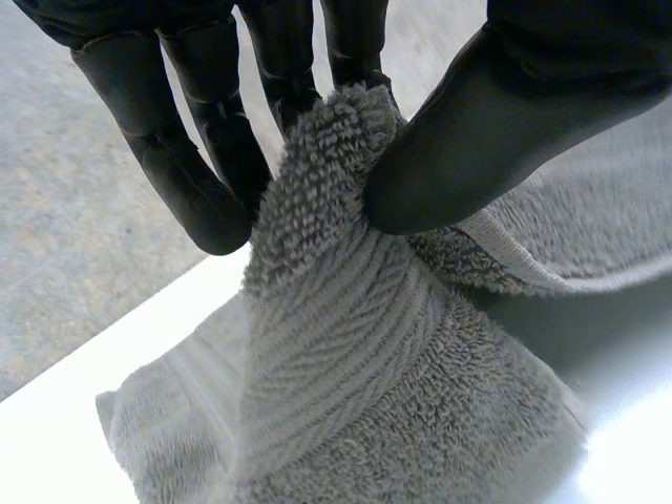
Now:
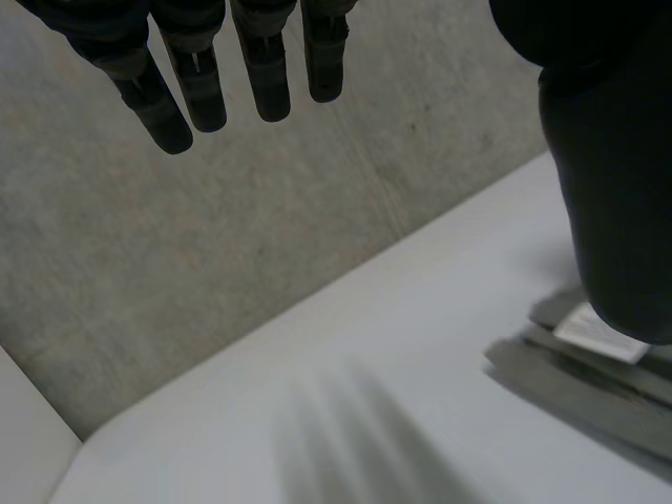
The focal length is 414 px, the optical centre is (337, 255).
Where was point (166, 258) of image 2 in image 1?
[16, 245]
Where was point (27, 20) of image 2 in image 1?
out of view
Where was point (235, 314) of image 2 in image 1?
[106, 298]
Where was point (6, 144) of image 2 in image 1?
out of view
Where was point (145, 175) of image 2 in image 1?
out of view
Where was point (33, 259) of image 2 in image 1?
out of view
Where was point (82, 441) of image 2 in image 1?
out of view
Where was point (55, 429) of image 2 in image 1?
out of view
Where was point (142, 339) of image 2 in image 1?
out of view
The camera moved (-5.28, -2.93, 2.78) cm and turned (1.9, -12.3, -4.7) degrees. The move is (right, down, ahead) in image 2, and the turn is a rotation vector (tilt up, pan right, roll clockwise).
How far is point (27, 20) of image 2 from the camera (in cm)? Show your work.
In image 1: out of view, so can't triangulate
Depth ≈ 50.8 cm
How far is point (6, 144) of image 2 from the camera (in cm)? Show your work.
In image 1: out of view, so can't triangulate
Depth ≈ 52.0 cm
